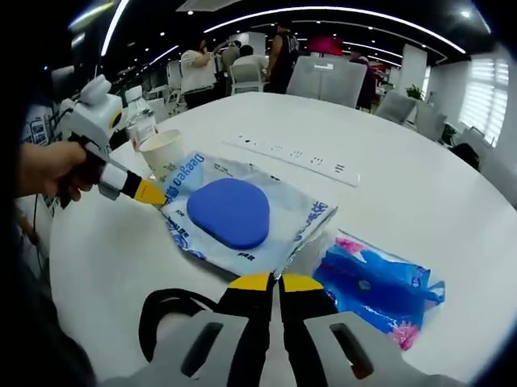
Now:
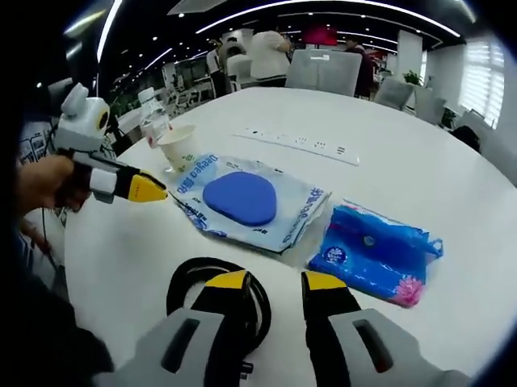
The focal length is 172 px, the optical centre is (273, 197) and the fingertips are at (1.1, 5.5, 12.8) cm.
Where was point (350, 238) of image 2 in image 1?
[342, 281]
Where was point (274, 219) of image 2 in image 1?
[264, 242]
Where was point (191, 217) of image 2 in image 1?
[172, 232]
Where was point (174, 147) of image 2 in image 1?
[156, 153]
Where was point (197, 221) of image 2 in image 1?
[178, 237]
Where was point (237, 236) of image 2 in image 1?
[217, 261]
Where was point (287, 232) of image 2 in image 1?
[277, 259]
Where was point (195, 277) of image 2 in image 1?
[167, 308]
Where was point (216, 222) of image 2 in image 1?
[198, 242]
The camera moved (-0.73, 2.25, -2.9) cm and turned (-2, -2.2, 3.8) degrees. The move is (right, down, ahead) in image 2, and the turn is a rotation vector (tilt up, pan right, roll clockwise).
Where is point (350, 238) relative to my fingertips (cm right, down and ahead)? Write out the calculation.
In image 1: (342, 281)
Lens distortion: too large to triangulate
Depth ~ 16.0 cm
Right of the camera ~ 7.9 cm
Down from the camera ~ 4.1 cm
From the fingertips = (right, down, depth) - fingertips = (7.9, 4.1, 16.0) - (1.1, 5.5, 12.8) = (6.8, -1.4, 3.2) cm
Between the fingers? no
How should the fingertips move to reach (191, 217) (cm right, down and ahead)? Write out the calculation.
In image 1: (172, 232)
Lens distortion: too large to triangulate
Depth ~ 21.2 cm
Right of the camera ~ -11.1 cm
Down from the camera ~ 2.6 cm
From the fingertips = (right, down, depth) - fingertips = (-11.1, 2.6, 21.2) - (1.1, 5.5, 12.8) = (-12.2, -2.9, 8.4) cm
Between the fingers? no
